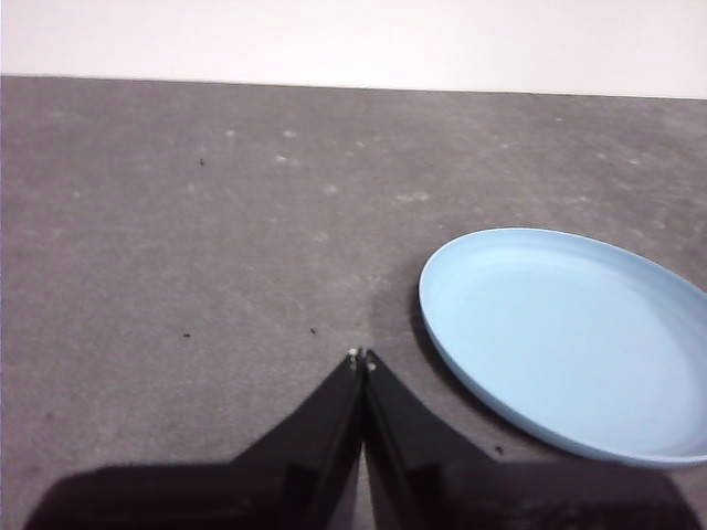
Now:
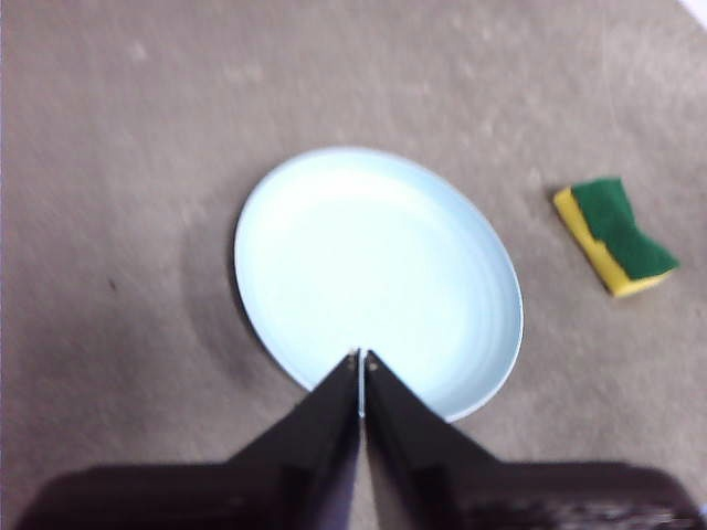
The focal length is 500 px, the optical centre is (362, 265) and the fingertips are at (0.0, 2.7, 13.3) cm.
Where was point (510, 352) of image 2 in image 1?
out of view
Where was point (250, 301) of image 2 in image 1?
[438, 341]
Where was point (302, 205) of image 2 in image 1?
[476, 275]
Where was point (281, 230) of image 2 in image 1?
[459, 292]
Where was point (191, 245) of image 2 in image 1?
[378, 306]
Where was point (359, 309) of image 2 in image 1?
[555, 362]
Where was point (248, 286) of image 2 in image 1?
[434, 331]
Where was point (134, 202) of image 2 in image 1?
[330, 277]
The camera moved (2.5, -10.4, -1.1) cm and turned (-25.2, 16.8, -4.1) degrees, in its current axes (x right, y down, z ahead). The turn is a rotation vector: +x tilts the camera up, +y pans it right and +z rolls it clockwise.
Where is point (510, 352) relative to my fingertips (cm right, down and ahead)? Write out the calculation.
Match in image 1: out of view, so can't triangulate
Estimated depth ≈ 33.9 cm
Right of the camera = (x − centre x) × depth / focal length = (510 − 362) × 33.9 / 500 = 10.0 cm
Down from the camera = (y − centre y) × depth / focal length = (352 − 265) × 33.9 / 500 = 5.9 cm
Offset = (right, down, depth) − fingertips = (10.0, 5.9, 33.9) − (0.0, 2.7, 13.3) = (10.0, 3.2, 20.6) cm
Would closing now pinch that exact spot? no
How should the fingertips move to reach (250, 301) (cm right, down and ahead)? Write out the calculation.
Match in image 1: (438, 341)
Lens distortion: small
Without the rotation = (438, 341) rotated by (25.2, -16.8, 4.1) degrees = (290, 115)
Parallax in y = 115 − 301 = -186 px
Pixels from centre = 115 − 265 = -150 px
Depth = (focal length × move down − pixels from centre × move ahead) / parallax = (500 × (-10.4) − (-150) × (-1.1)) / (-186) = (-5200 − 165) / (-186) = -5365 / (-186) = 28.8 cm
Right of the camera = (x − centre x) × depth / focal length = (250 − 362) × 28.8 / 500 = -6.5 cm
Down from the camera = (y − centre y) × depth / focal length = (301 − 265) × 28.8 / 500 = 2.1 cm
Offset = (right, down, depth) − fingertips = (-6.5, 2.1, 28.8) − (0.0, 2.7, 13.3) = (-6.5, -0.6, 15.5) cm
Would closing now pinch that exact spot? no
